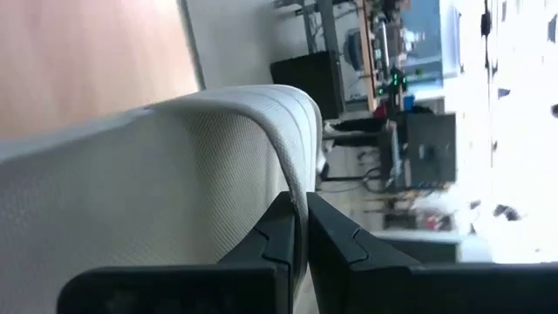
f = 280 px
(1) Q: distance between the point at x=394, y=219 and the point at x=261, y=226?
(a) 11.9 m
(b) 5.9 m
(c) 23.7 m
Solution: (b) 5.9 m
(2) Give me the range from the camera to the point at x=414, y=51.
(a) 7.5 m
(b) 4.6 m
(c) 2.8 m
Solution: (b) 4.6 m
(3) Along the viewing direction, how far away is the point at x=486, y=51?
(a) 1.9 m
(b) 0.4 m
(c) 4.0 m
(d) 0.9 m
Solution: (c) 4.0 m
(4) which one closer to camera, the point at x=232, y=119 or the point at x=394, y=219?
(a) the point at x=394, y=219
(b) the point at x=232, y=119
Solution: (b) the point at x=232, y=119
(5) If you measured from the camera, would the point at x=438, y=239 or the point at x=261, y=226 be closer?
(a) the point at x=261, y=226
(b) the point at x=438, y=239
Solution: (a) the point at x=261, y=226
(6) How far into the scene is the point at x=432, y=214, counting from the camera?
(a) 10.3 m
(b) 5.1 m
Solution: (b) 5.1 m
